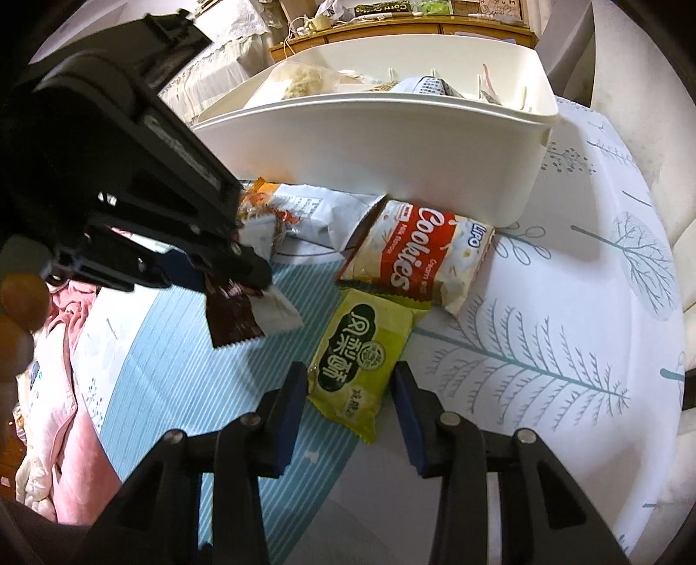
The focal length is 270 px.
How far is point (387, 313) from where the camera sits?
0.13 meters

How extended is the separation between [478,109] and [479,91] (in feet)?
0.82

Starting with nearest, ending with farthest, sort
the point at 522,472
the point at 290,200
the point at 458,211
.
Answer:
1. the point at 522,472
2. the point at 458,211
3. the point at 290,200

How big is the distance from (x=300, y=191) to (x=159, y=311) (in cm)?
17.0

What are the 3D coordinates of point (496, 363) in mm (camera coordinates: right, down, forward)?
(76, 33, 119)

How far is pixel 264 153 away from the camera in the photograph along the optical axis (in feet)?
0.61

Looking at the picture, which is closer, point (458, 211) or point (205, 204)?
point (205, 204)

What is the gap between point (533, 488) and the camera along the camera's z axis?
0.144 ft

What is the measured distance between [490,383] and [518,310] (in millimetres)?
45

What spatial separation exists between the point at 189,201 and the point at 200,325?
0.14 m

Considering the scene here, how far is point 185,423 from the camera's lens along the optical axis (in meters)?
0.15

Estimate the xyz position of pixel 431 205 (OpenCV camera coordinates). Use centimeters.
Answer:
(5.3, -6.0, 15.9)

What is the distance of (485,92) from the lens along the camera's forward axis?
0.12 meters

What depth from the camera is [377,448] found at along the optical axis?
0.12m

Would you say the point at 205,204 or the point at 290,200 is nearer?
the point at 205,204

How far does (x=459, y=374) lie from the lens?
12.3cm

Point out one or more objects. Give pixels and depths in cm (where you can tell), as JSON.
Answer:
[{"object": "white bin", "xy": [391, 147], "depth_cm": 12.9}, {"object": "green pastry packet", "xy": [360, 352], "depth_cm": 12.1}, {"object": "wooden shelf", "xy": [391, 26]}]

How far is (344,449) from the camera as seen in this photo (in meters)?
0.12
